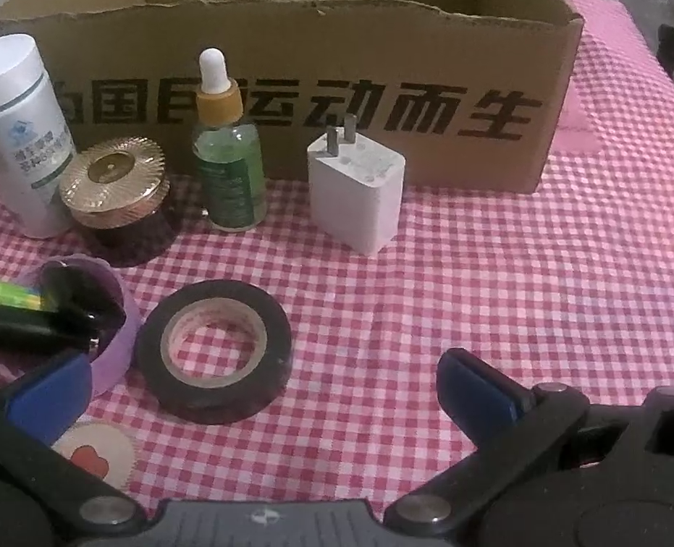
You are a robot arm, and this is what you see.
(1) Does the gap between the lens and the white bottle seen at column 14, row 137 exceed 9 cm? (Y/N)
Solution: Y.
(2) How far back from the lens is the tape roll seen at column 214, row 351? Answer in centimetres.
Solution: 23.7 cm.
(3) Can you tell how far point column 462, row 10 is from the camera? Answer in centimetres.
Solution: 40.9 cm.
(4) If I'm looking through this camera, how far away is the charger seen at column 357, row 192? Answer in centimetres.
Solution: 24.4 cm.
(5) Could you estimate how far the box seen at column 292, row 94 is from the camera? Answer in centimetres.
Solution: 25.7 cm.
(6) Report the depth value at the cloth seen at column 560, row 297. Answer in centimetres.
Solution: 25.6 cm.
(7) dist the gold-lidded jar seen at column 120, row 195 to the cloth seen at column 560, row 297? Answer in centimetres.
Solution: 22.0 cm.
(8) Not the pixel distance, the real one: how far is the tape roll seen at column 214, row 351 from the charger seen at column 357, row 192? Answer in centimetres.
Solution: 9.7 cm.
